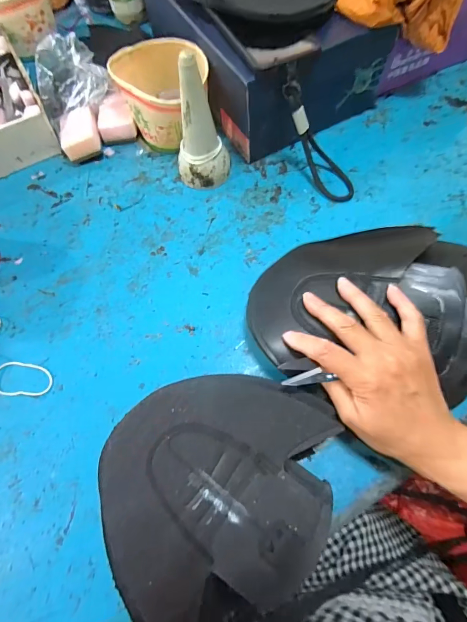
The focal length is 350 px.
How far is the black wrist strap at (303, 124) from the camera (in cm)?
42.1
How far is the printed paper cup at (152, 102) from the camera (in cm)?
46.7
